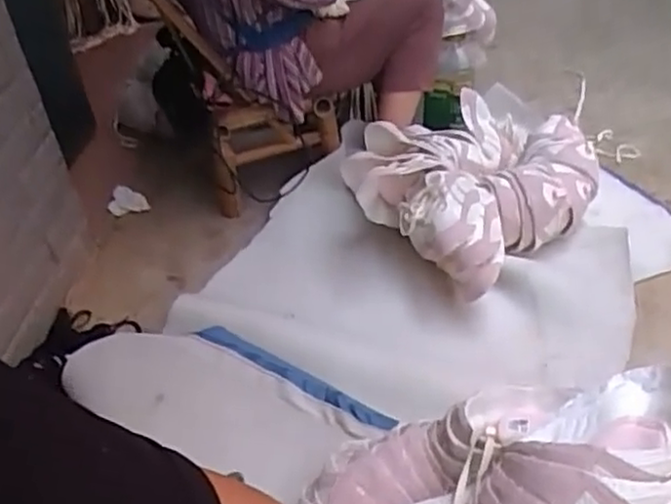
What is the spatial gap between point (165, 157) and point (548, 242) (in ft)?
3.357

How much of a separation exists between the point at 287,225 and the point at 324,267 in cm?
17.3

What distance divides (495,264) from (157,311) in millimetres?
657

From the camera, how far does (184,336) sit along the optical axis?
114.5 cm

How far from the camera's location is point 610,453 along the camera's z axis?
595 millimetres

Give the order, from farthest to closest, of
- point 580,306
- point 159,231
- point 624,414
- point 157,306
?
point 159,231 → point 157,306 → point 580,306 → point 624,414

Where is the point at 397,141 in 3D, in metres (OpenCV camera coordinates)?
(0.120, -0.215, 1.353)

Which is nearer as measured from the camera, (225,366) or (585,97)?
(225,366)

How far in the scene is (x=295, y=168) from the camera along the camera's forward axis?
5.100 ft

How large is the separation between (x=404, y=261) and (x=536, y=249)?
249 millimetres

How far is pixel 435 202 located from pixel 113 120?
107.5cm

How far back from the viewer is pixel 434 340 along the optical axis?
3.855ft

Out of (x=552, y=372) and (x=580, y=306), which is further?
(x=580, y=306)

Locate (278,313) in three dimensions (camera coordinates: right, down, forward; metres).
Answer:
(-0.105, 0.112, 1.280)

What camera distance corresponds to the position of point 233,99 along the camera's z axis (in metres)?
1.448

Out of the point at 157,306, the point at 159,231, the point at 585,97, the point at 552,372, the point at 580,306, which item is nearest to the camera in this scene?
the point at 552,372

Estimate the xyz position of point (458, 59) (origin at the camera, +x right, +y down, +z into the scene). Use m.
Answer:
(0.284, -0.444, 1.608)

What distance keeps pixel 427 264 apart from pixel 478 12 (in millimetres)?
603

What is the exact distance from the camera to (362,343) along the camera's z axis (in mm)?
1202

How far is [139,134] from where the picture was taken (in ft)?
6.145

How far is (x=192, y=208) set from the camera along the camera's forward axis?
1680 millimetres

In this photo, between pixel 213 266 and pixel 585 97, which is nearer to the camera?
pixel 213 266

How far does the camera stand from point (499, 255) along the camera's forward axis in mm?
1165
